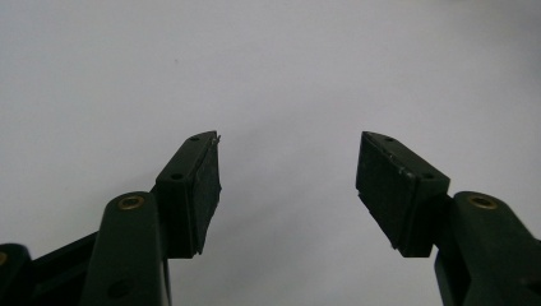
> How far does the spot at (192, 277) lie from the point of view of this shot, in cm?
approx. 14.0 centimeters
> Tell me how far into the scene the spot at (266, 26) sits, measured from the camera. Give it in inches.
approx. 8.8 inches
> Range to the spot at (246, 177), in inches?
approx. 6.6 inches
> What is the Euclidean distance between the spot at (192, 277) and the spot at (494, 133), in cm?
approx. 24.1 centimeters
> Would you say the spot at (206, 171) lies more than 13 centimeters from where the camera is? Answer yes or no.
no
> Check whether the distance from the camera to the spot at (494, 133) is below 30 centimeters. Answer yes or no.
yes
